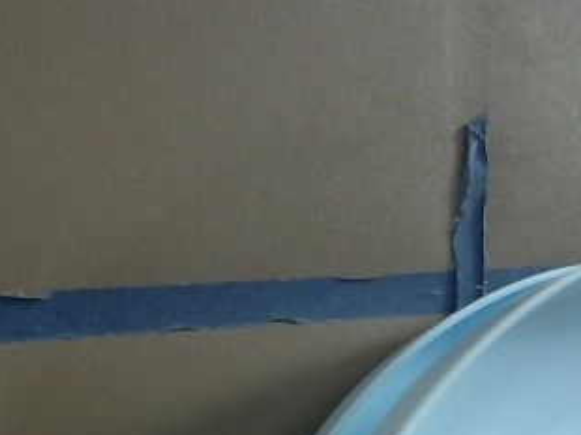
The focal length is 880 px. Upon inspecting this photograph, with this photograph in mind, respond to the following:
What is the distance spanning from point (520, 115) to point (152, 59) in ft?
0.291

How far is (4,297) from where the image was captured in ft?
0.537

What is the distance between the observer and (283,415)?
0.187 m

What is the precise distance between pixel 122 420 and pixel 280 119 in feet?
0.232

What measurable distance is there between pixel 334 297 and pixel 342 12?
0.200 feet

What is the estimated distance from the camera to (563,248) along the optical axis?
0.219 m

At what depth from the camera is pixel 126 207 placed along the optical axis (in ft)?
0.573

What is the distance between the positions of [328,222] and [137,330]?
0.048 metres

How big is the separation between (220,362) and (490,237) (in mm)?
72

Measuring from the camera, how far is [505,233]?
0.212 m

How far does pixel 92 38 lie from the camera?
0.173 m

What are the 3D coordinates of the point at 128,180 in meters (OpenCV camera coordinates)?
(-0.032, -0.007, 0.175)

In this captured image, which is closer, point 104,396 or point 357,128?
point 104,396

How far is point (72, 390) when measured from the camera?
0.168 m

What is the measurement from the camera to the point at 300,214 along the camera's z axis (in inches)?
7.50

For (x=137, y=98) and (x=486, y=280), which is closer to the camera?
(x=137, y=98)

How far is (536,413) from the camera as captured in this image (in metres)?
0.181

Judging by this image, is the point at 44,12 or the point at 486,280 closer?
the point at 44,12

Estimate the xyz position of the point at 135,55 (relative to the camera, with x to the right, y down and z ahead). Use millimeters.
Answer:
(-31, -32, 177)

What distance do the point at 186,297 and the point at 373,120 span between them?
57 millimetres

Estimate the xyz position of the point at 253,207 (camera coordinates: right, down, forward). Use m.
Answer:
(-0.008, -0.002, 0.186)
